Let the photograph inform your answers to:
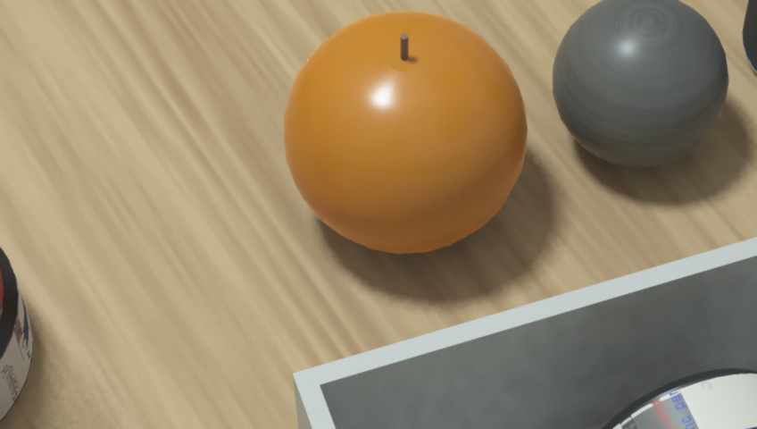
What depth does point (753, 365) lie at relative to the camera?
0.582 metres

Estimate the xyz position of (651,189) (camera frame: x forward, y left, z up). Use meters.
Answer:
(0.637, -0.094, 0.008)

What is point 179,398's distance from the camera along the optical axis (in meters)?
0.591

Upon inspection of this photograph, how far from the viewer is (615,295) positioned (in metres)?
0.521

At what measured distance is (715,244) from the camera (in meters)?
0.623

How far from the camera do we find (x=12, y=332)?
57.1 centimetres

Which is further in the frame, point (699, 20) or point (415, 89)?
point (699, 20)

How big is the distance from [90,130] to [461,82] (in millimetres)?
153

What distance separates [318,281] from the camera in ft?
2.023

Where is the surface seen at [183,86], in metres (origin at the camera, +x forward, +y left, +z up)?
(0.668, 0.071, 0.046)

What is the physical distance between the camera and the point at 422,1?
2.267ft

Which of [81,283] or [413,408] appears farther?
[81,283]

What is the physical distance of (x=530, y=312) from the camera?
1.701ft

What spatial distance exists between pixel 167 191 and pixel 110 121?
0.039 metres

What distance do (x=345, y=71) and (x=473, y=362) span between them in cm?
10.9

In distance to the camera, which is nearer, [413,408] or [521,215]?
[413,408]

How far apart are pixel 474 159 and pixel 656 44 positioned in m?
0.076
